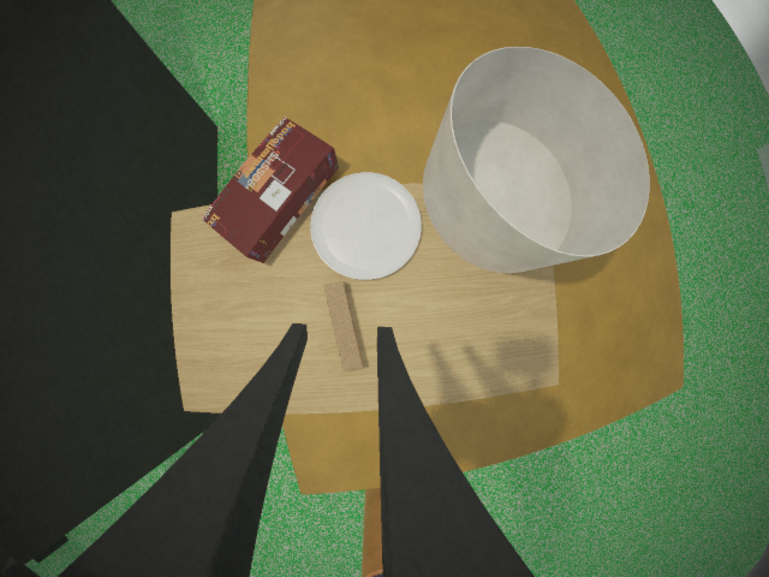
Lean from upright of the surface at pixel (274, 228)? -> 1°
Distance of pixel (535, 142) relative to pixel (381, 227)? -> 27.4 centimeters
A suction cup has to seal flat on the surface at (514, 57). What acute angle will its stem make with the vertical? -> 90°
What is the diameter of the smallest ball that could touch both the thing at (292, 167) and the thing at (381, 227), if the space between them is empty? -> 0.8 centimeters
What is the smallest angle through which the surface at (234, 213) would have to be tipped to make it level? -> 0°
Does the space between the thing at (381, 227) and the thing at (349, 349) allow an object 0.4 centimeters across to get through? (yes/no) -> yes
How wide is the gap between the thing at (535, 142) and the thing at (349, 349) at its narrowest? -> 13.7 centimeters
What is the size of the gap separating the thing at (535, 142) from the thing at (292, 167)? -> 11.5 centimeters
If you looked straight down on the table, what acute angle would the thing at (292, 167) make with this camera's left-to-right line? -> 53°
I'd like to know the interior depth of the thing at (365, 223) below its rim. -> 0.8 centimeters
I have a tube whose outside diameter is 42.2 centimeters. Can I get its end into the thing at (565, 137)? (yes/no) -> no
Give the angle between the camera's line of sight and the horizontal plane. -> 87°
